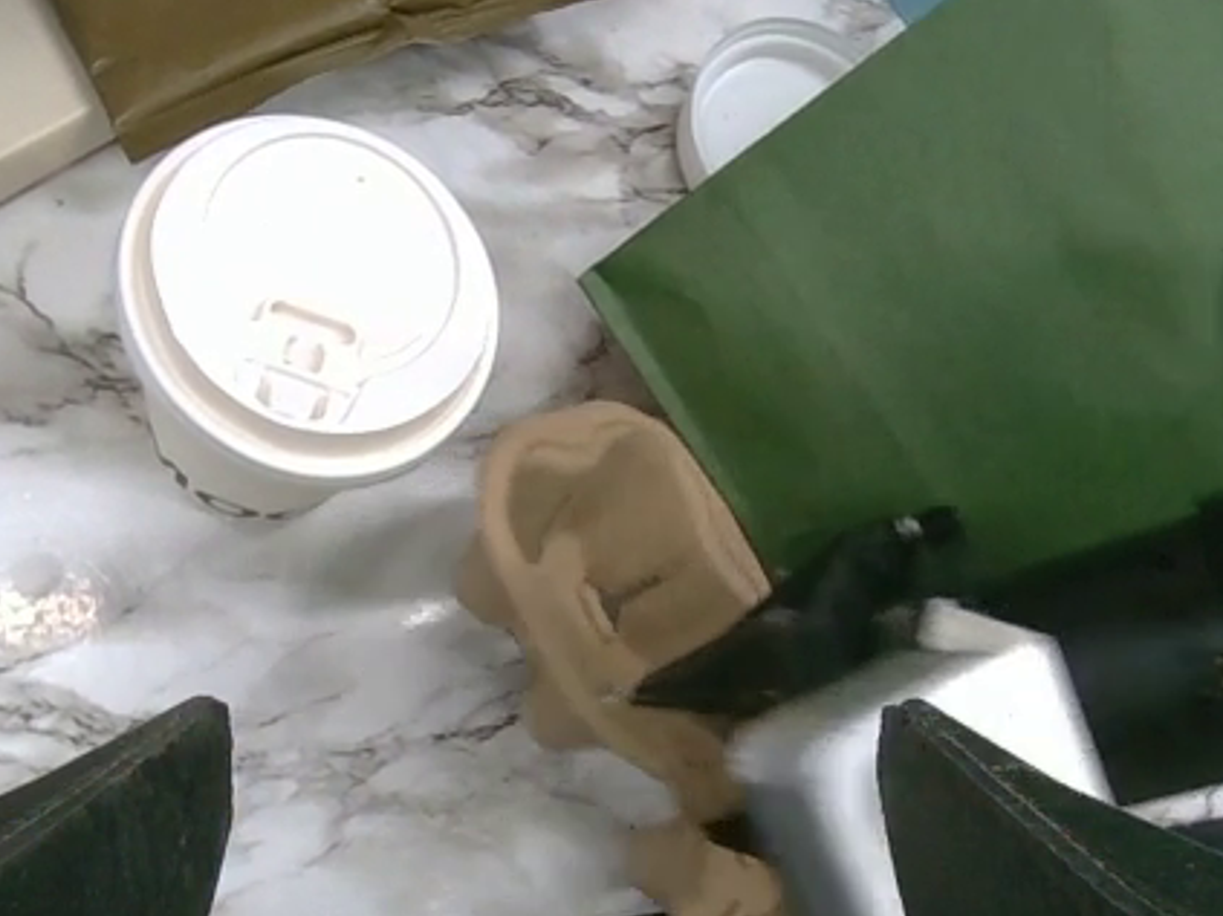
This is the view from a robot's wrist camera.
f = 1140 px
**Question:** Verify: width of the cup at column 310, row 293 > 20 cm? Return a boolean.
**Answer:** False

**Question:** Tell me: the white lid at column 773, row 67 or the green bag at column 958, row 287, which is nearer the camera?
**Answer:** The green bag.

